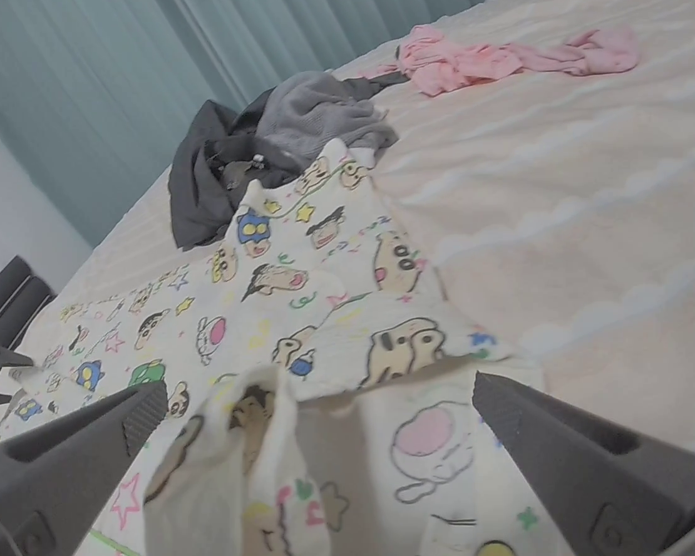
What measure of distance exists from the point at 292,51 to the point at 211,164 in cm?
125.3

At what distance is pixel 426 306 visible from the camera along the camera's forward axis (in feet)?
0.572

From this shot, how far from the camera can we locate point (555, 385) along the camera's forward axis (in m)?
0.130

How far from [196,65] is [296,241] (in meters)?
1.540

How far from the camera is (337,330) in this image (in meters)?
0.184

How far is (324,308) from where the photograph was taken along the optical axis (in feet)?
0.694

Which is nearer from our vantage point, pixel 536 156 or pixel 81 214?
pixel 536 156

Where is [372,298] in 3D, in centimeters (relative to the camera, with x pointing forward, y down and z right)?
(19.4, 1.3, 1.5)

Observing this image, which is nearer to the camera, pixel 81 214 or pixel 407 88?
pixel 407 88

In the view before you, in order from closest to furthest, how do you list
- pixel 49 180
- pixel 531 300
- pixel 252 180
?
pixel 531 300 → pixel 252 180 → pixel 49 180

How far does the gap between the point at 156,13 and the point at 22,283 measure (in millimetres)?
1816

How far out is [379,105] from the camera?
0.499 m

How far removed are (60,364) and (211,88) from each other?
4.900 ft

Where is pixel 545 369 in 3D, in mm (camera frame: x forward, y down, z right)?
(136, 43, 89)

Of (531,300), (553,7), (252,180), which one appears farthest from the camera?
(553,7)

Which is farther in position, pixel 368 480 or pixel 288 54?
pixel 288 54

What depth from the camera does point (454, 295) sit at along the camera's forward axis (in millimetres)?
186

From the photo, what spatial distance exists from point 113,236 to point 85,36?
53.19 inches

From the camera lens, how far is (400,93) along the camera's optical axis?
503 millimetres

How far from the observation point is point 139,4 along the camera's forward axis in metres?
1.014

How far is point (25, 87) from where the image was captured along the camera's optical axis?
44.58 inches

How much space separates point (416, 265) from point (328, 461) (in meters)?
0.121

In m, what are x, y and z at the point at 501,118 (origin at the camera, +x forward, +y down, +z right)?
(0.293, -0.156, 0.162)
